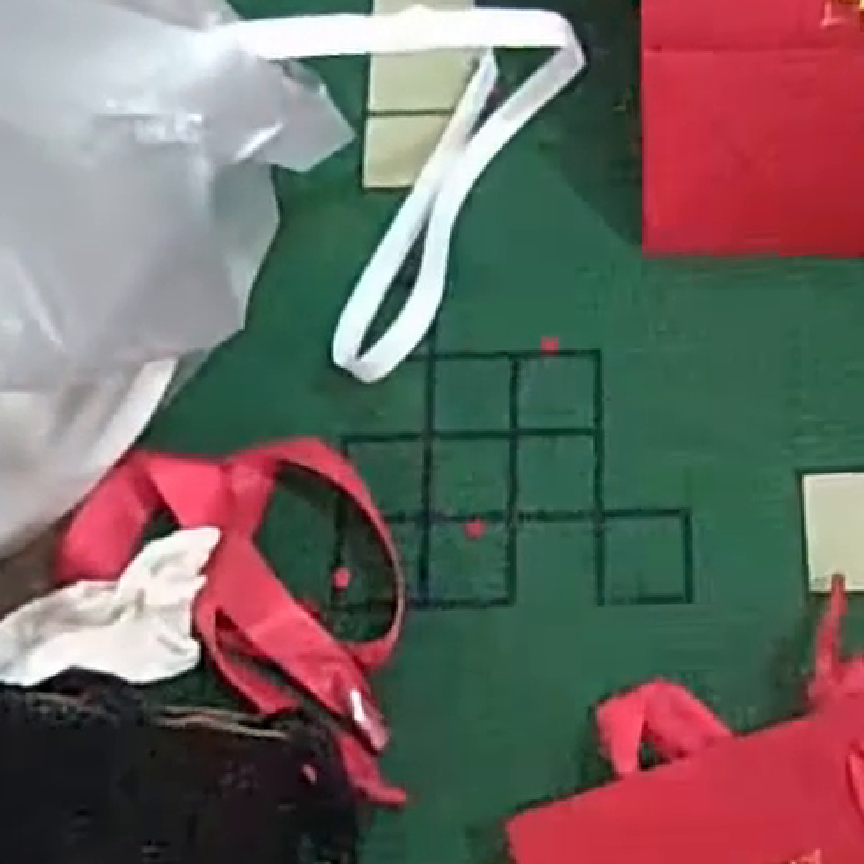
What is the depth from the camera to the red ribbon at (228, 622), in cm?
42.0
